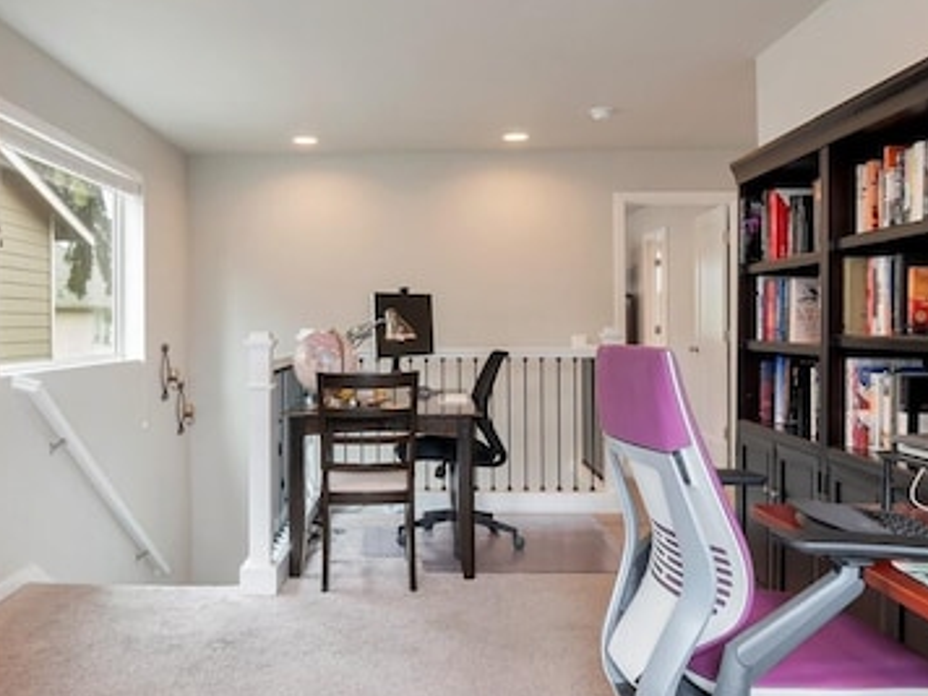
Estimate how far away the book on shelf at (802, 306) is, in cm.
277.9
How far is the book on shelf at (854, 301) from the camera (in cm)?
244.5
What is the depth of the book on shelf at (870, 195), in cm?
235.4
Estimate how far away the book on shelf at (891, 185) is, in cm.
220.9
